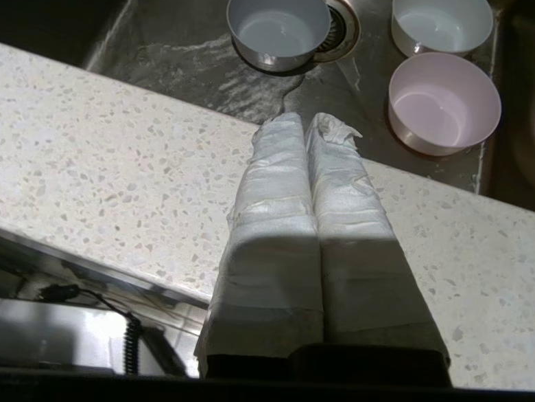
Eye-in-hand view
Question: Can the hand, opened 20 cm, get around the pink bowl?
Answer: Yes.

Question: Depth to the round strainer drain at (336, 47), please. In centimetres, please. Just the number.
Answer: 55.3

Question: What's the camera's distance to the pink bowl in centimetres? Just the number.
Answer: 50.9

